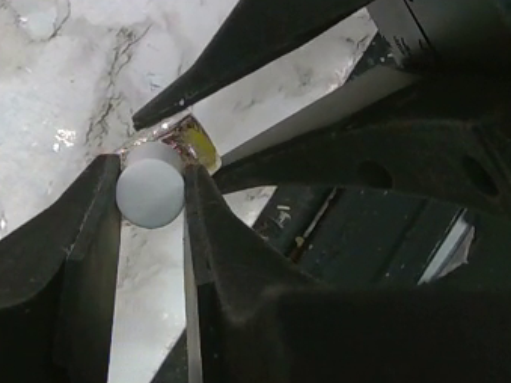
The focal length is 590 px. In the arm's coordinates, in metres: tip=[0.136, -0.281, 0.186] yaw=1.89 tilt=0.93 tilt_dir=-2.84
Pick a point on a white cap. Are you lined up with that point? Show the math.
White cap: pixel (151, 180)
Going straight down, the gripper lands at: (156, 158)
Gap right in the image ≈ 0.001 m
Gap up in the image ≈ 0.001 m
Image right, in the arm's axes = (cos(yaw), sin(yaw)) = (cos(1.89), sin(1.89)) = (-0.314, 0.949)
Image up, in the arm's axes = (-sin(yaw), cos(yaw)) = (-0.949, -0.314)
Move = gap right × image right + gap up × image up = 0.001 × (-0.314, 0.949) + 0.001 × (-0.949, -0.314) = (-0.001, 0.001) m
Goal = tip + move = (0.136, -0.281) + (-0.001, 0.001) = (0.135, -0.280) m
Distance to move = √((-0.001)² + 0.001²) = 0.001 m
Lined up (within 0.02 m)? 0.001 < 0.02, so yes
